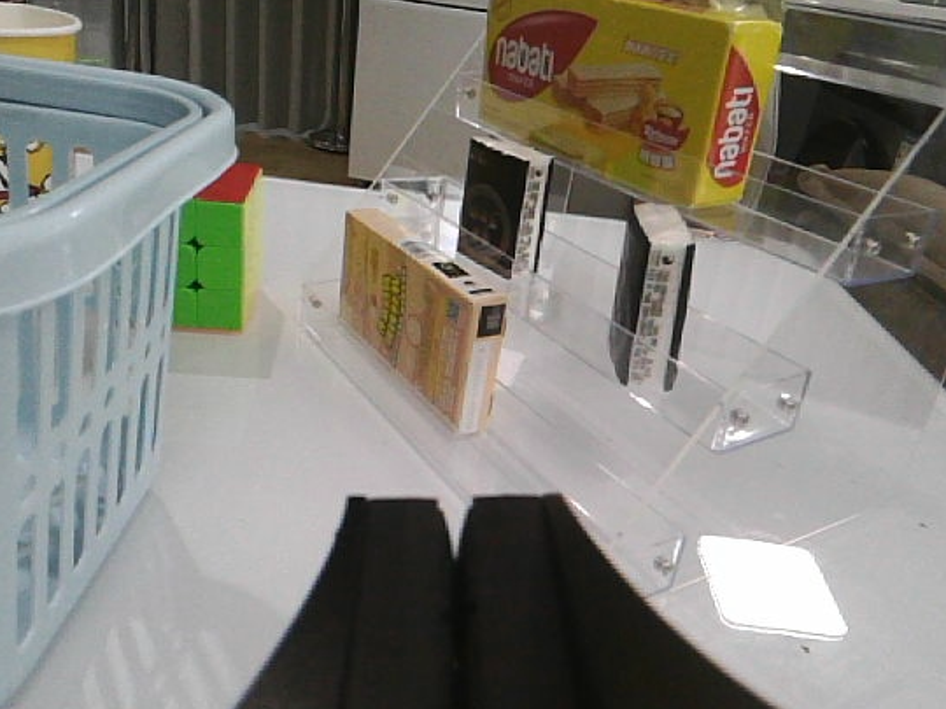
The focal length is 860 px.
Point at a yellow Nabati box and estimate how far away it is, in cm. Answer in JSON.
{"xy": [629, 76], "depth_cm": 45.4}
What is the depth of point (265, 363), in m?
0.544
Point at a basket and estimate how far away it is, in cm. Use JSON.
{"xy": [25, 280], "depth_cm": 20.5}
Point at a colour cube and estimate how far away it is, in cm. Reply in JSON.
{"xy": [219, 247], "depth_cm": 54.4}
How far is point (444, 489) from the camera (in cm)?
44.5
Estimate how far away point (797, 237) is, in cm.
40.9
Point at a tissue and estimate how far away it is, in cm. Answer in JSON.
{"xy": [501, 205], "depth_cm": 50.1}
